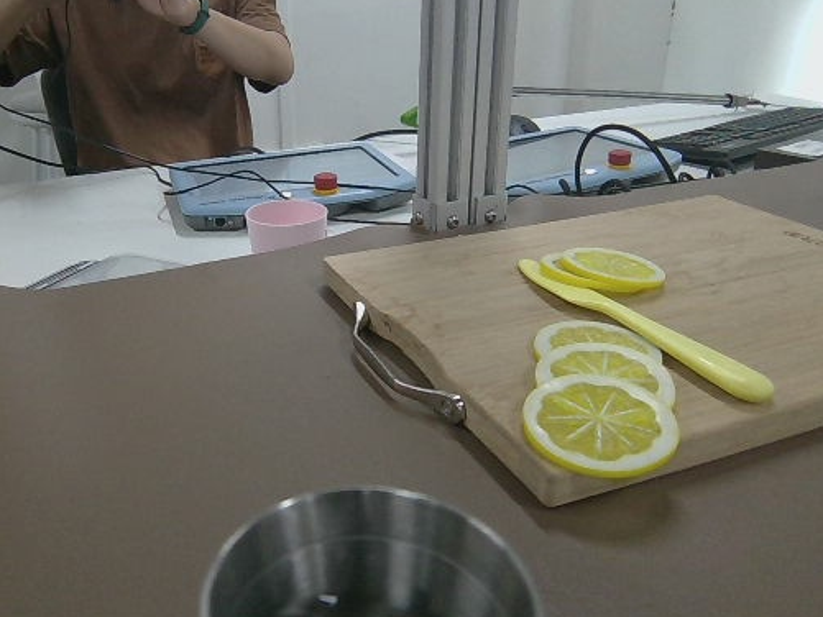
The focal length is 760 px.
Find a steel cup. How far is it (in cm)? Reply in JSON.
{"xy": [372, 575], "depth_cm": 25.1}
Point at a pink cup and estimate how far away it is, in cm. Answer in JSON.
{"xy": [286, 223], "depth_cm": 73.3}
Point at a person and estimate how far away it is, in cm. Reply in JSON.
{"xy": [143, 27], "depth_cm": 138.8}
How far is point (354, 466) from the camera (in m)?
0.317
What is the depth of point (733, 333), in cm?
38.1
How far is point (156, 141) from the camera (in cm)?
147.4
